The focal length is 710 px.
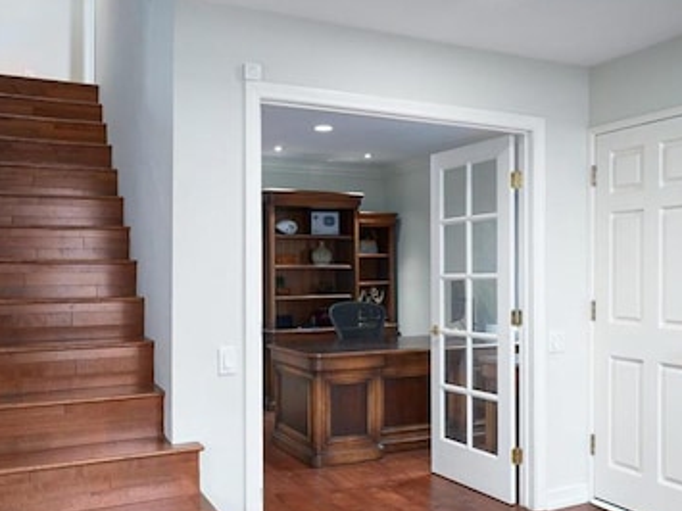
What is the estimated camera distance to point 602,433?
12.7 feet

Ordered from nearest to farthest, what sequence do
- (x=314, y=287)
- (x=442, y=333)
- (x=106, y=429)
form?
(x=106, y=429)
(x=442, y=333)
(x=314, y=287)

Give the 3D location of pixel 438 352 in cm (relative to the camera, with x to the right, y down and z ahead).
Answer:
(64, 64, 459)

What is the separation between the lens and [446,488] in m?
4.28

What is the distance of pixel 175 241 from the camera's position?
9.87 feet

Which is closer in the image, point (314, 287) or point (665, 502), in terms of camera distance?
point (665, 502)

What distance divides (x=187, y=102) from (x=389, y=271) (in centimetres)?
559

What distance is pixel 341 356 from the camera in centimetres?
506

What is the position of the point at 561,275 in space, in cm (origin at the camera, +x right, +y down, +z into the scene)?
(124, 12, 393)

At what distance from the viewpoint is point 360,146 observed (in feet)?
23.6

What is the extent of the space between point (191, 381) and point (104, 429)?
16.6 inches

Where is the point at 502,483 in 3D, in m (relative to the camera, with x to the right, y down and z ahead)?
(0.94, 1.32, 4.00)

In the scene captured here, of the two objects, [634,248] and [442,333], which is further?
[442,333]

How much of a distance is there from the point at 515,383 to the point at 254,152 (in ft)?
6.51

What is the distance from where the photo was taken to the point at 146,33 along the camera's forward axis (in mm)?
3485

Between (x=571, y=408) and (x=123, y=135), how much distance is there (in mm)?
3012

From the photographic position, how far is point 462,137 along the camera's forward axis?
21.3 ft

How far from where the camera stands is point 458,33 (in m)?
3.50

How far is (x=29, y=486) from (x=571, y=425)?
278 centimetres

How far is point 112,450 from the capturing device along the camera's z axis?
2.84 meters

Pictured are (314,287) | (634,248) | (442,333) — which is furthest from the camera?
(314,287)

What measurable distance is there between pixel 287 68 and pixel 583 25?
1.40 metres

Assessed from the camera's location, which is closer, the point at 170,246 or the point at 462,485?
the point at 170,246
